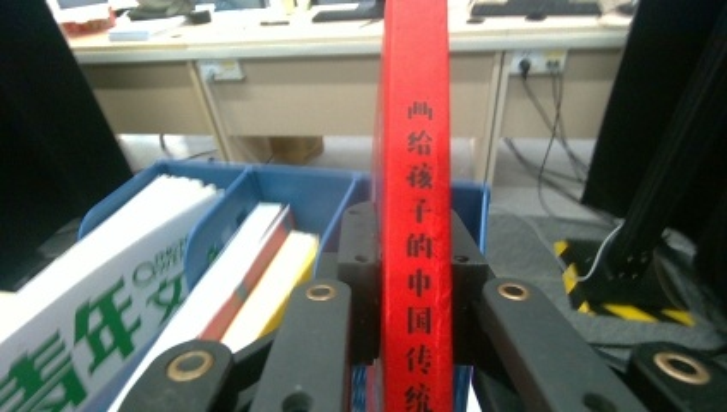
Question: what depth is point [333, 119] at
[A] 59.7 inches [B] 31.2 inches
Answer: [A]

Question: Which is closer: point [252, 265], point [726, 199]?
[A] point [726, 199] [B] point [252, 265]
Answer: [B]

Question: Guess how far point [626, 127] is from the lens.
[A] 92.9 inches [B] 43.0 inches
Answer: [B]

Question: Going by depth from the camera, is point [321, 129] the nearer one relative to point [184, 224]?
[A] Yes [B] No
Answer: [B]

